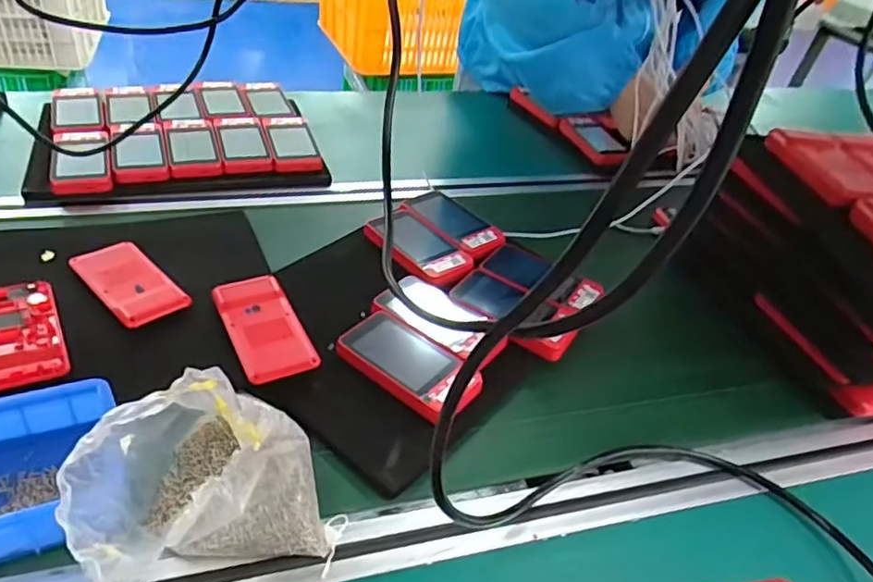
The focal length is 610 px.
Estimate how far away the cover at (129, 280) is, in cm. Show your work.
Opposite edges: (68, 261), (191, 304)
Actual span: about 11.9 cm
Apparent span = sqrt((191 - 68)^2 + (304 - 261)^2) = 130 px
Distance = focal length * actual span / apparent span = 610 * 11.9 / 130 = 55.8 cm
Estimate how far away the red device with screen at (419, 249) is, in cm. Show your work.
Opposite edges: (373, 218), (461, 279)
Actual span: about 11.4 cm
Apparent span = sqrt((461 - 373)^2 + (279 - 218)^2) = 107 px
Distance = focal length * actual span / apparent span = 610 * 11.4 / 107 = 65.0 cm
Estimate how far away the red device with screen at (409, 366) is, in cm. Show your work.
Opposite edges: (354, 325), (466, 407)
Actual span: about 11.6 cm
Apparent span = sqrt((466 - 354)^2 + (407 - 325)^2) = 139 px
Distance = focal length * actual span / apparent span = 610 * 11.6 / 139 = 50.9 cm
